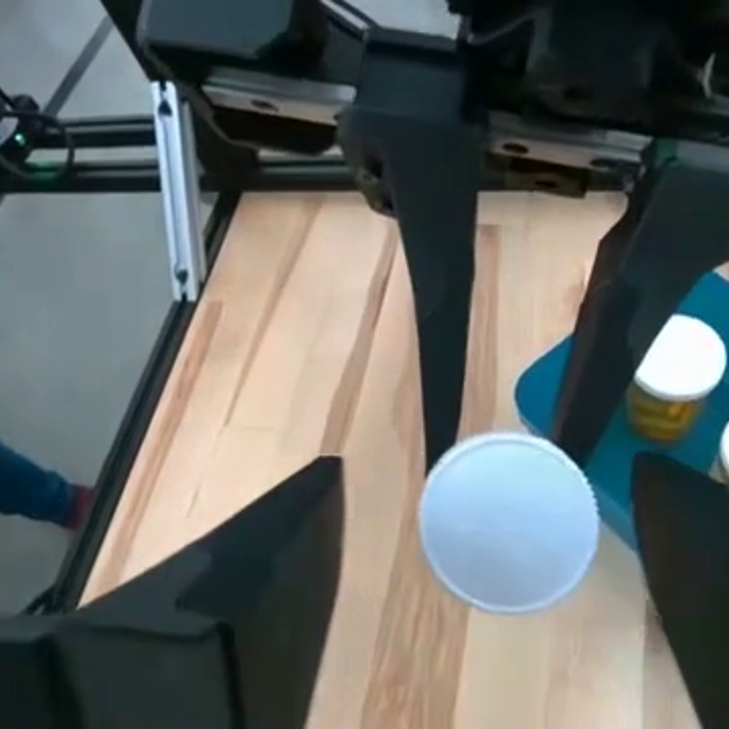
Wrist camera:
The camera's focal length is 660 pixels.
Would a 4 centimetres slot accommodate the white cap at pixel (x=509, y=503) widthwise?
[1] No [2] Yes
2

